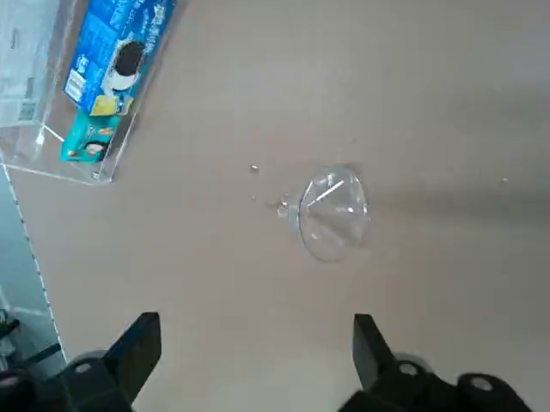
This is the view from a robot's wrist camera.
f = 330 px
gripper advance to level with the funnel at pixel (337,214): 28.7 cm.
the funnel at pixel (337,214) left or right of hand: Right.
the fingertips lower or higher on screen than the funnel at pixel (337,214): Lower.
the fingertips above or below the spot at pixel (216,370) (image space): Above.
